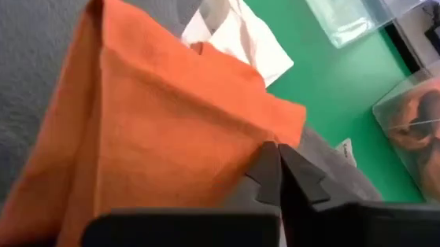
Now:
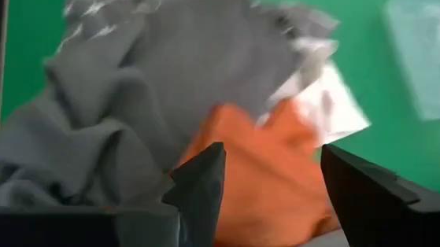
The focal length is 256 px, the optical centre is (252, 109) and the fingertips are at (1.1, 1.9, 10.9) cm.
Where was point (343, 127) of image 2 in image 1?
[272, 70]
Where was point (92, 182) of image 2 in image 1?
out of view
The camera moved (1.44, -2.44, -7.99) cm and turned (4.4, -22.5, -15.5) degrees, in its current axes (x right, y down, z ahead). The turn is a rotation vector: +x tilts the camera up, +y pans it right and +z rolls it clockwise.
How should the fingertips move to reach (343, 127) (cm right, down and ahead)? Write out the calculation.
Match in image 1: (272, 70)
Lens distortion: small
With the camera's turn undone = (272, 70) rotated by (-4.4, 22.5, 15.5) degrees = (389, 109)
Parallax in x = 389 - 343 = 46 px
Pixels from centre = 389 - 252 = 137 px
Depth = (focal length × move right - pixels from centre × move ahead) / parallax = (256 × 1.44 - 137 × (-7.99)) / 46 = (368.64 - (-1094.63)) / 46 = 1463.27 / 46 = 31.8 cm
Right of the camera = (x - centre x) × depth / focal length = (343 - 252) × 31.8 / 256 = 11.3 cm
Down from the camera = (y - centre y) × depth / focal length = (127 - 109) × 31.8 / 256 = 2.2 cm
From the fingertips = (right, down, depth) - fingertips = (11.3, 2.2, 31.8) - (1.1, 1.9, 10.9) = (10.2, 0.3, 20.9) cm
If I closed now, would that point be between the fingertips? no
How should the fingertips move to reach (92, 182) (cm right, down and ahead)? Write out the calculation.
Match in image 1: out of view, so can't triangulate
Depth ≈ 17.6 cm
Right of the camera ≈ -11.2 cm
Down from the camera ≈ 5.1 cm
From the fingertips = (right, down, depth) - fingertips = (-11.2, 5.1, 17.6) - (1.1, 1.9, 10.9) = (-12.3, 3.2, 6.7) cm
If I closed now, would that point be between the fingertips? no
